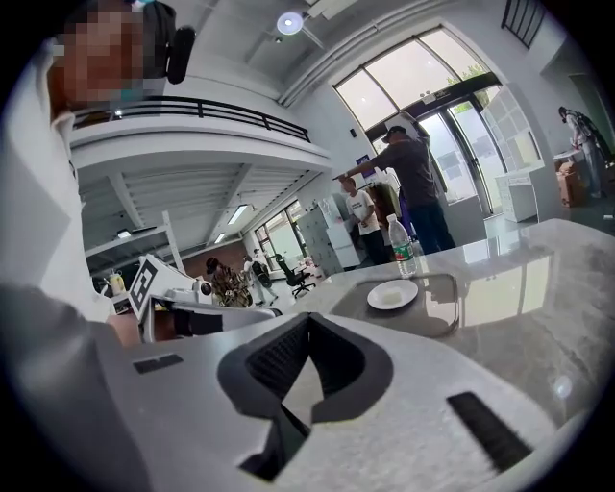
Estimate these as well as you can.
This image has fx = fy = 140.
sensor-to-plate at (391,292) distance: 0.4m
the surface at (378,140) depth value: 2.8m
